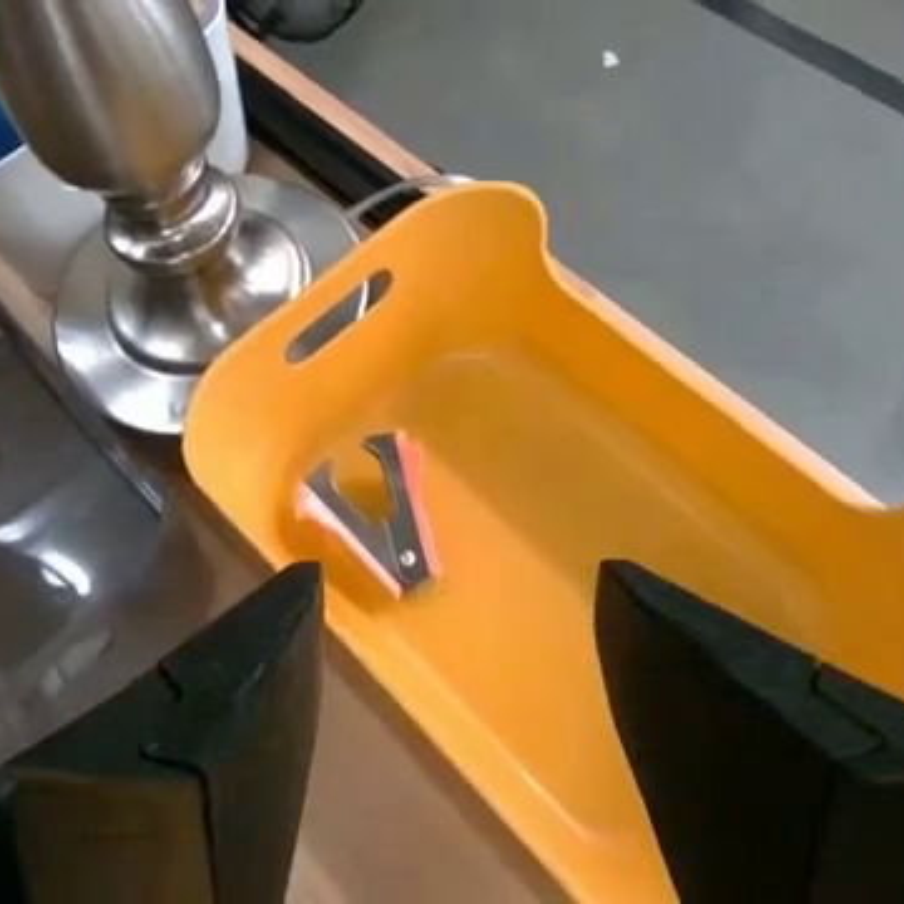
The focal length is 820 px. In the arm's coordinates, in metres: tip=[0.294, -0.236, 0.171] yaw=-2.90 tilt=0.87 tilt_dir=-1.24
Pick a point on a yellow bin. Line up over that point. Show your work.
Yellow bin: at (556, 503)
Where the gripper would land: (488, 771)
Offset right in the picture ≈ 0.030 m
Offset up in the picture ≈ 0.092 m
Picture right, in the arm's axes = (cos(yaw), sin(yaw)) = (cos(-2.90), sin(-2.90)) = (-0.971, -0.239)
Picture up, in the arm's axes = (-sin(yaw), cos(yaw)) = (0.239, -0.971)
Move = offset right · picture right + offset up · picture up = 0.030 · (-0.971, -0.239) + 0.092 · (0.239, -0.971) = (-0.007, -0.097) m
Target = tip + move = (0.294, -0.236) + (-0.007, -0.097) = (0.287, -0.333) m
Distance to move = √((-0.007)² + (-0.097)²) = 0.097 m
Lined up before the move (within 0.02 m)? 0.097 ≥ 0.02, so no
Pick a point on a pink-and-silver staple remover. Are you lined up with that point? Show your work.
Pink-and-silver staple remover: at (403, 531)
Where the gripper would land: (488, 771)
Offset right in the picture ≈ -0.026 m
Offset up in the picture ≈ 0.078 m
Picture right, in the arm's axes = (cos(yaw), sin(yaw)) = (cos(-2.90), sin(-2.90)) = (-0.971, -0.239)
Picture up, in the arm's axes = (-sin(yaw), cos(yaw)) = (0.239, -0.971)
Move = offset right · picture right + offset up · picture up = -0.026 · (-0.971, -0.239) + 0.078 · (0.239, -0.971) = (0.044, -0.070) m
Target = tip + move = (0.294, -0.236) + (0.044, -0.070) = (0.338, -0.306) m
Distance to move = √(0.044² + (-0.070)²) = 0.083 m
Lined up (within 0.02 m)? 0.083 ≥ 0.02, so no
